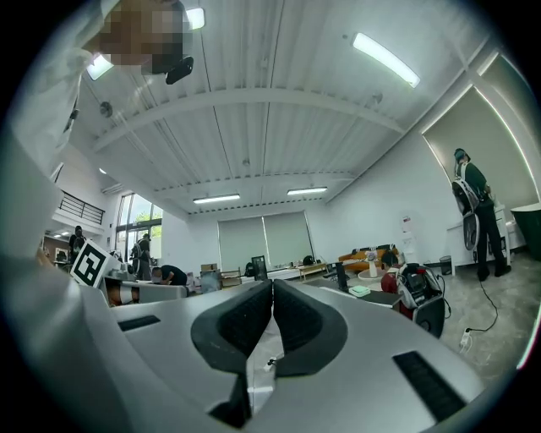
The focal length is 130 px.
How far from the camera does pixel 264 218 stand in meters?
5.120

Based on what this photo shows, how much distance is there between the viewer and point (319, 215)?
5.220 metres

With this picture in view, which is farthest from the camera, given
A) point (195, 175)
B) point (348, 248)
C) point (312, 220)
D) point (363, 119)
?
point (312, 220)

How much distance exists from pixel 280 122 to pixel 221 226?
4.209m

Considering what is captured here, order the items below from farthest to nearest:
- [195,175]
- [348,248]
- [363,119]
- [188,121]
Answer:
[348,248] → [195,175] → [363,119] → [188,121]

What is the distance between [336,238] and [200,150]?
5390 mm

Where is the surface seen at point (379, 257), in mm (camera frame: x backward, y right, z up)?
(-2421, 2526, -971)

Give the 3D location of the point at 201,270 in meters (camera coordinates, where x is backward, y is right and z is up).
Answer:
(-4.070, -2.543, -1.941)

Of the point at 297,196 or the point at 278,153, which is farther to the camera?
the point at 297,196

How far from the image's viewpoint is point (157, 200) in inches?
115.21

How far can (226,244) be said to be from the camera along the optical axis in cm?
469.1

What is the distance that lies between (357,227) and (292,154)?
314.8 centimetres

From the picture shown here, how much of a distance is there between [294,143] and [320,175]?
1.475m

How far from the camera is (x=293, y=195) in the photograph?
4.609 metres

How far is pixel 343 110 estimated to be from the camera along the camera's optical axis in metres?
1.388

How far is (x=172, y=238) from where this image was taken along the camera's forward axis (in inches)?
174.29

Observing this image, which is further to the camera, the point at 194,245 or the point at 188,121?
the point at 194,245

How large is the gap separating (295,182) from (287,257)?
9.543ft

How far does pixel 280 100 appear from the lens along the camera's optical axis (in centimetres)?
124.8

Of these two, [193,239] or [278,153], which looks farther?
[193,239]

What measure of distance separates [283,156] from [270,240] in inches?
127.89

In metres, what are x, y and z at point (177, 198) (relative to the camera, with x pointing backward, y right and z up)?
(-3.348, -2.892, 0.552)

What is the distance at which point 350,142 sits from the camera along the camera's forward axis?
2.261 metres
